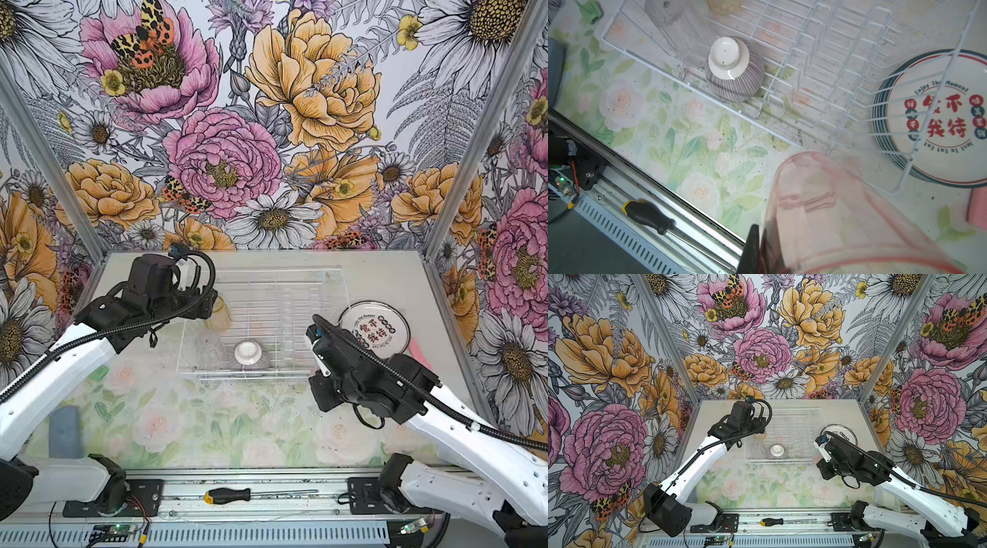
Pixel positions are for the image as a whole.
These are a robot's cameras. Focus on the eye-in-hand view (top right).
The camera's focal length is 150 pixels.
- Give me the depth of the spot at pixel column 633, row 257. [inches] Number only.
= 12.1
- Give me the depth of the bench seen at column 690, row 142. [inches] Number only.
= 12.6
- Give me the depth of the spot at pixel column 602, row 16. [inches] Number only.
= 14.8
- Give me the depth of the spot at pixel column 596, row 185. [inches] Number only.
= 13.0
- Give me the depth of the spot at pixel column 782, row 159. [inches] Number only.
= 11.7
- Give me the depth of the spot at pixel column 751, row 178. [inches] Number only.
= 11.8
